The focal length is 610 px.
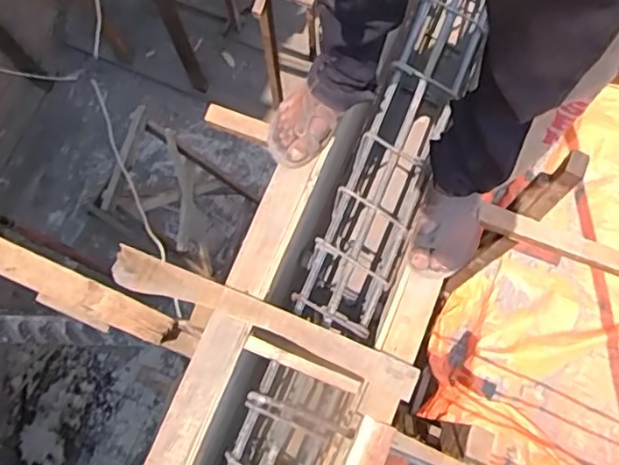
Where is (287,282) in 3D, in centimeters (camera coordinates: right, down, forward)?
(-4.5, 10.3, 125.6)

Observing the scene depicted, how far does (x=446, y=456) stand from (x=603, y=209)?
163.5 cm

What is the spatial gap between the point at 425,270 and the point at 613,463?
5.540 feet

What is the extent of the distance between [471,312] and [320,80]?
1712mm

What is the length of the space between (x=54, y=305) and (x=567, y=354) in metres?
1.90

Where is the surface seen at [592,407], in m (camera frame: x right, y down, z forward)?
(1.081, 0.670, 2.286)

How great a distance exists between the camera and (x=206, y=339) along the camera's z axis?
3.283 ft

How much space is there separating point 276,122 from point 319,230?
1.012 feet

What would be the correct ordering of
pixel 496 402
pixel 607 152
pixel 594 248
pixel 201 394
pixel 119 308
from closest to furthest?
pixel 201 394, pixel 119 308, pixel 594 248, pixel 496 402, pixel 607 152

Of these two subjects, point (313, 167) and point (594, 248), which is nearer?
point (313, 167)

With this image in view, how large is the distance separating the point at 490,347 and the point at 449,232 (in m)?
1.58

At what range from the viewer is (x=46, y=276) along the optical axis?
1.34 m

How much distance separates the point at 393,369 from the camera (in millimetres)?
985

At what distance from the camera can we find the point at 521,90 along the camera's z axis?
0.70 metres

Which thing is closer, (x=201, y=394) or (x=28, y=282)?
(x=201, y=394)

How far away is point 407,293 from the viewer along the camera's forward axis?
1.03m

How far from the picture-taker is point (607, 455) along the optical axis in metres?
2.21

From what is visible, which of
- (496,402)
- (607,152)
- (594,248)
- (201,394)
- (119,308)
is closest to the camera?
(201,394)

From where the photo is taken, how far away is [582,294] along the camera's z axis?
243.4cm

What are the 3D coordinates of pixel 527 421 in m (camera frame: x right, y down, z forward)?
(0.838, 0.727, 2.305)

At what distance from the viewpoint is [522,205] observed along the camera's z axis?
1471mm

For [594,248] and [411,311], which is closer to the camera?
[411,311]

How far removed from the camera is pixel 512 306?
2.44m
